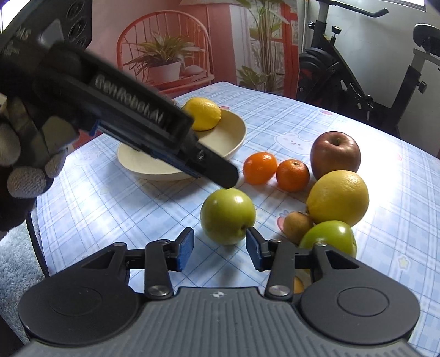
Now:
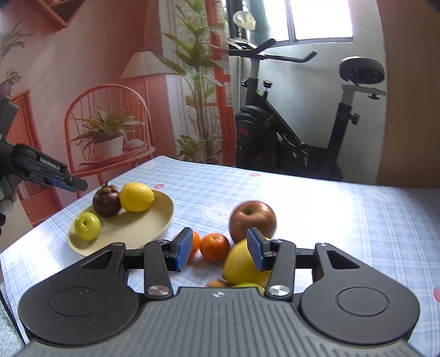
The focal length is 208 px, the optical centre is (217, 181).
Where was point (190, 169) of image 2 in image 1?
[257, 96]
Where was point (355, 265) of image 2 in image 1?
on the gripper
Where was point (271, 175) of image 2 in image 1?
[343, 117]
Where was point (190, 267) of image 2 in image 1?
[262, 195]
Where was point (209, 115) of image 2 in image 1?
[273, 50]
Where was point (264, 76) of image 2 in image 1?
[333, 22]
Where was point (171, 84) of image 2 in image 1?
[235, 14]
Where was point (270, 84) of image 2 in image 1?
[339, 31]
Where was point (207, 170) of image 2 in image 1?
[275, 99]
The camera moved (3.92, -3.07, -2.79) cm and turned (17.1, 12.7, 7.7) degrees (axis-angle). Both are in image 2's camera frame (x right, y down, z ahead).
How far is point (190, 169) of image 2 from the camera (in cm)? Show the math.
In image 1: (257, 96)
Lens distortion: too large to triangulate
Depth ≈ 54.9 cm
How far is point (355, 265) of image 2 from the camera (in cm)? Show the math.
In image 1: it moves with the camera, so can't triangulate
Depth ≈ 6.4 cm
